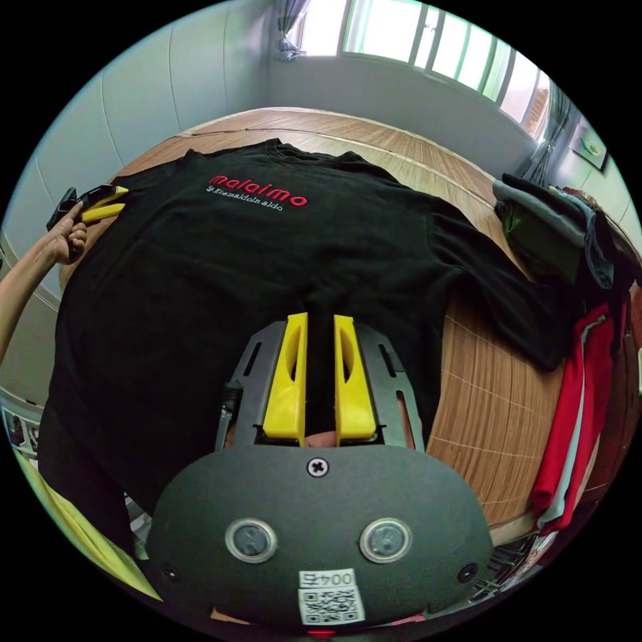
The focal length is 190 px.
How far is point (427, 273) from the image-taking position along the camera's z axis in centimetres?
21.7

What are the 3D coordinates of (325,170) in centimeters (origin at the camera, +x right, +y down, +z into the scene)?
(1.5, -31.4, 29.9)

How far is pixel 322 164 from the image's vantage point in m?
0.31

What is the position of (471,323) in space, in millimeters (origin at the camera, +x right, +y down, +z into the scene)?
(215, -6, 211)

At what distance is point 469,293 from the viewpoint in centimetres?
22.8

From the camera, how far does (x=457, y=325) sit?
0.21m

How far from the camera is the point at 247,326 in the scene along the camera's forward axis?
168mm

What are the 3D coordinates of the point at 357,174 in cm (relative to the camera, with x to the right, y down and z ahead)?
(8.1, -31.4, 30.5)

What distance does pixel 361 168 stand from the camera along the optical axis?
0.31m

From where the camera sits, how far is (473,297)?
0.23m

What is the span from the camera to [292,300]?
0.19 m

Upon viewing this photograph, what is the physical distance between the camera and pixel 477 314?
0.22 m
